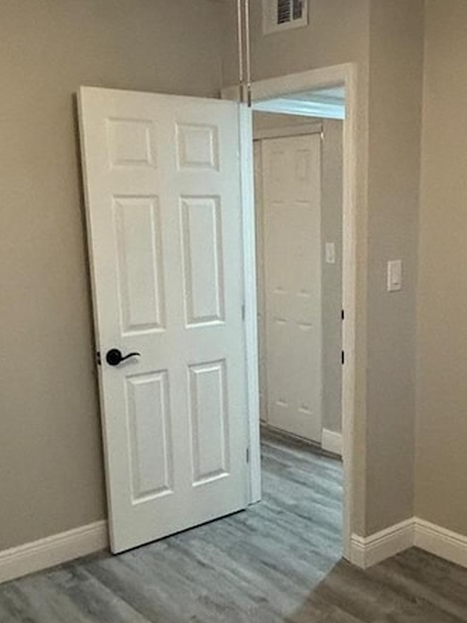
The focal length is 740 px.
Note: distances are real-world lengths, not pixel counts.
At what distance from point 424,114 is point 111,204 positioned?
1349 millimetres

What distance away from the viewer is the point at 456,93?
2.97m

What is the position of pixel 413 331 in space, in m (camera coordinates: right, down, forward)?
(0.79, 0.09, 3.22)

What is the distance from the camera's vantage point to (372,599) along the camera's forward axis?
2.87 metres

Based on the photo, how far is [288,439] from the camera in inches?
193

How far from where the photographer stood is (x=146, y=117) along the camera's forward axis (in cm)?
324

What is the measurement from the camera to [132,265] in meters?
3.26

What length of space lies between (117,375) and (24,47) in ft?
4.42

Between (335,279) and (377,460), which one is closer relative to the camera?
(377,460)

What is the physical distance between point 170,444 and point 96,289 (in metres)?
0.80

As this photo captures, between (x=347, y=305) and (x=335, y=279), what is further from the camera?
(x=335, y=279)

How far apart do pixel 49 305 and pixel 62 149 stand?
2.09 feet

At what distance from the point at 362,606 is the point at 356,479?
0.54 meters

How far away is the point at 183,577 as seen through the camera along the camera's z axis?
10.2ft

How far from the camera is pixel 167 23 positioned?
135 inches

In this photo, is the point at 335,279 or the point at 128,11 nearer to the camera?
the point at 128,11

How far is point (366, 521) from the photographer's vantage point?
10.3ft

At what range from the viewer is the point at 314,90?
10.3 feet

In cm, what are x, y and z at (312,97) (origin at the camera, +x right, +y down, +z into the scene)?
(37, -97, 346)

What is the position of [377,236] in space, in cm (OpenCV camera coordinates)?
(59, -30, 302)

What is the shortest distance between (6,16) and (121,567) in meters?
2.27
